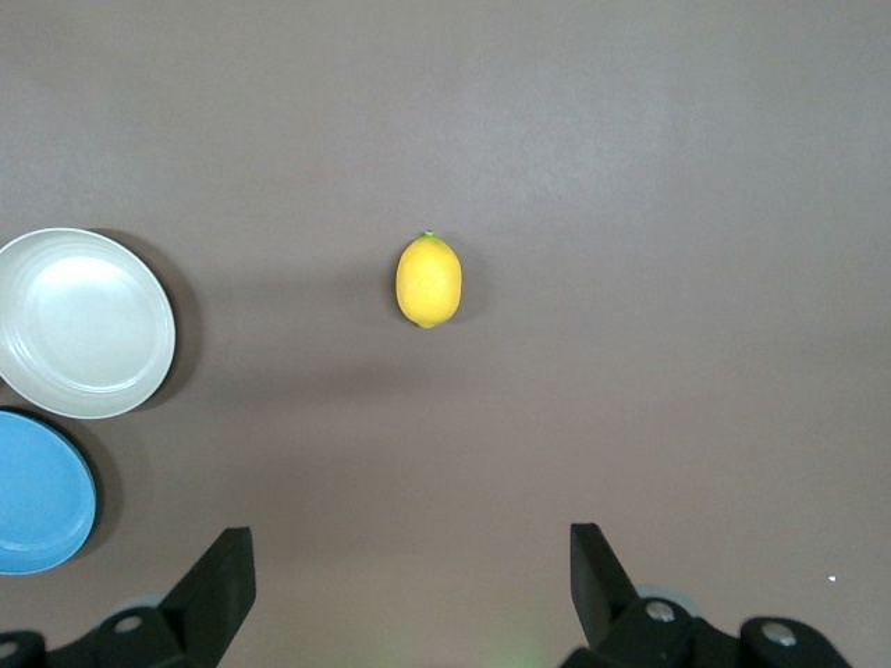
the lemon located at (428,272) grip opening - 6 centimetres.
